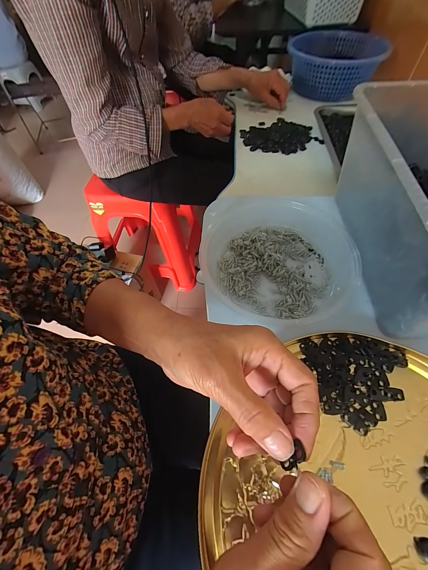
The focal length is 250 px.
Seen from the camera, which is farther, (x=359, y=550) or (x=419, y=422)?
(x=419, y=422)

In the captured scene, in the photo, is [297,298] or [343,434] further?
[297,298]

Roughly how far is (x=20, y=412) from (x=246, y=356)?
17.0 centimetres

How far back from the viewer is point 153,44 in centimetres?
65.7

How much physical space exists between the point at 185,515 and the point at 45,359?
287 millimetres

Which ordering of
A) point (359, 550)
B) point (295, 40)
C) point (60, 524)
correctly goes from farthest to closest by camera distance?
1. point (295, 40)
2. point (60, 524)
3. point (359, 550)

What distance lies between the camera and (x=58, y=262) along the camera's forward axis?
0.28 m

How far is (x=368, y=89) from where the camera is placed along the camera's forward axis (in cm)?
30.1

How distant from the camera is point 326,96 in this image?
0.74 meters

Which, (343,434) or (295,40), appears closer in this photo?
(343,434)

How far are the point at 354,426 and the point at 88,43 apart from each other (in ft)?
2.53

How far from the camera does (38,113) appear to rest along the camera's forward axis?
80.46 inches

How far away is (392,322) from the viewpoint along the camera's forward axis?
0.903 feet

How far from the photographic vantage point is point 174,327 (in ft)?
0.65

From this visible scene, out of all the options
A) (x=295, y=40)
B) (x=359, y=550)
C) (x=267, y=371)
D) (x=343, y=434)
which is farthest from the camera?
(x=295, y=40)

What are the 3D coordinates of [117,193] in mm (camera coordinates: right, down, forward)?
(-316, -299, 820)

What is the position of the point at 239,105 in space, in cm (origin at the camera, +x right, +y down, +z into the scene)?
(7.6, -54.1, 75.5)

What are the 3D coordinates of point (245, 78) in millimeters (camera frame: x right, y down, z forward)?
(89, -582, 705)

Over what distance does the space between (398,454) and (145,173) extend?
2.492ft

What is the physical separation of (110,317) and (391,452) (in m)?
0.30

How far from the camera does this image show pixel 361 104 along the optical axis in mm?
283

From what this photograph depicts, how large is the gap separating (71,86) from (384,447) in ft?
2.61

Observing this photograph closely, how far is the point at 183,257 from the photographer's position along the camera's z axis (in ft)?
3.42
